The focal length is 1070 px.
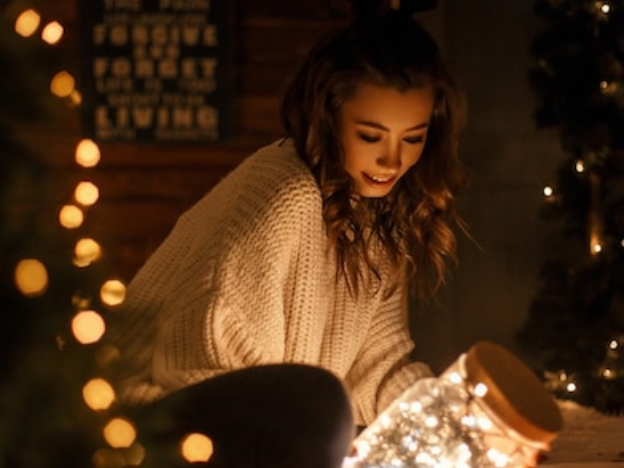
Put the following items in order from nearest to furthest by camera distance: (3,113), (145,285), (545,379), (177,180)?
(3,113) → (145,285) → (545,379) → (177,180)

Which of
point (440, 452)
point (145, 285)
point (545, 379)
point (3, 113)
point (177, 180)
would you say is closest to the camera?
point (3, 113)

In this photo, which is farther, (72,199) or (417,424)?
(417,424)

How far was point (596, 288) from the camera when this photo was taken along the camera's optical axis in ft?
8.73

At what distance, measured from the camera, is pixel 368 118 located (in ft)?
5.27

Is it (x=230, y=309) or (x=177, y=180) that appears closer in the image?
(x=230, y=309)

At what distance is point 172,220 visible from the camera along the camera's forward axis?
323 centimetres

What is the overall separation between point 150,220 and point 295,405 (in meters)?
1.97

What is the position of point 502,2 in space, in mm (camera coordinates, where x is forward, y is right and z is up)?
(2896, 515, 627)

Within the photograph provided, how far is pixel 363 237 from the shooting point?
1.71 m

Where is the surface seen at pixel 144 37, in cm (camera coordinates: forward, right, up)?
(320, -50, 59)

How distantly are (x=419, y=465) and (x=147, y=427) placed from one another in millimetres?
586

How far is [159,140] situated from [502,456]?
2.05 metres

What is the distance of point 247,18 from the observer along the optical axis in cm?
327

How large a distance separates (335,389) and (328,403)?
0.8 inches

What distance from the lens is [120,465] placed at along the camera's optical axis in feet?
2.66

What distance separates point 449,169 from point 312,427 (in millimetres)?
612

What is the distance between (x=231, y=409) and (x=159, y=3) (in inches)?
83.3

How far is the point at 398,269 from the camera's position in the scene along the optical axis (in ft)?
5.80

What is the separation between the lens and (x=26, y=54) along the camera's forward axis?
32.1 inches

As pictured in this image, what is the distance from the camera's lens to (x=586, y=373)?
2.66 m

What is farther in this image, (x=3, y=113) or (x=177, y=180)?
(x=177, y=180)

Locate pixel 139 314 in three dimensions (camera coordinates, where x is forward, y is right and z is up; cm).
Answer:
(84, -14, -6)
